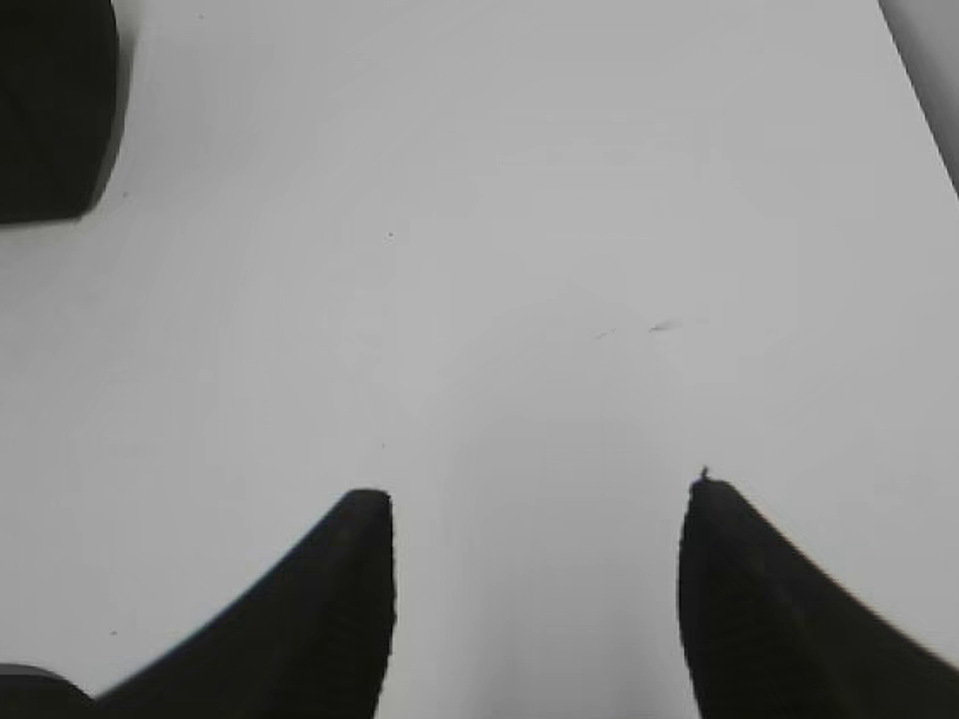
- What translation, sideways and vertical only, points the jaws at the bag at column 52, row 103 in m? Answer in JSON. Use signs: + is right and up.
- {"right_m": -0.166, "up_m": 0.039}
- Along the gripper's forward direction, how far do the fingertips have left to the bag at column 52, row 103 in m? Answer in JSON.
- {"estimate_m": 0.211}
